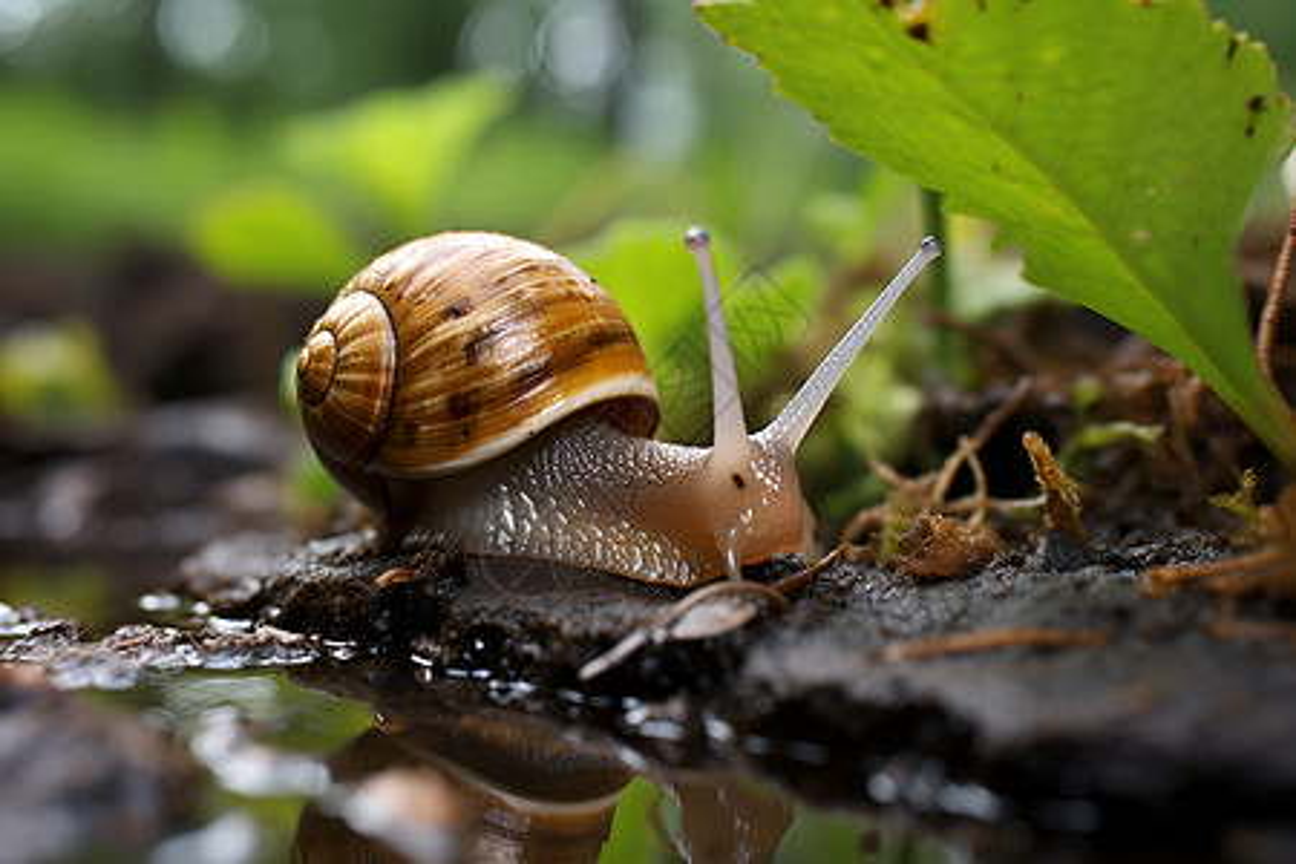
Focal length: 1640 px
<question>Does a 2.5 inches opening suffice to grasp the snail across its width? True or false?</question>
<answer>true</answer>
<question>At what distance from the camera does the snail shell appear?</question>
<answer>around 7 inches</answer>
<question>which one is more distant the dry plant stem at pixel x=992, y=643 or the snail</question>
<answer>the snail</answer>
